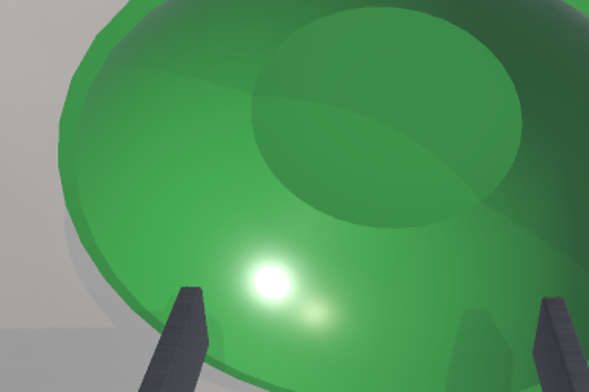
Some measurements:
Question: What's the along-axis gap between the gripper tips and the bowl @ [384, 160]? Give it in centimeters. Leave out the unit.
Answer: 3.1

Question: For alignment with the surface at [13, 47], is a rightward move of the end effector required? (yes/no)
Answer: No

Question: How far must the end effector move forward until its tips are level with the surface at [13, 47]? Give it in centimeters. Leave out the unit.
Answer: 3.9

